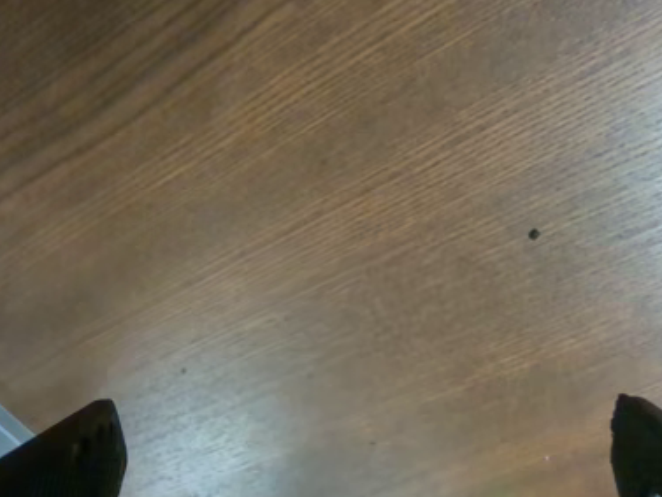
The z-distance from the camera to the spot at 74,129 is two hundred thirty-five millimetres.
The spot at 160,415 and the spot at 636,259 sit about two hundred forty-one millimetres from each other.
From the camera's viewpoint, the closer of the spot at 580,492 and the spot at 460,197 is the spot at 460,197.
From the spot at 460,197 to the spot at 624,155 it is sixty-three millimetres.
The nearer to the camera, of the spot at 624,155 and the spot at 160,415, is the spot at 624,155.
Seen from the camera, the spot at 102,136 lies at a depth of two hundred thirty-five millimetres.
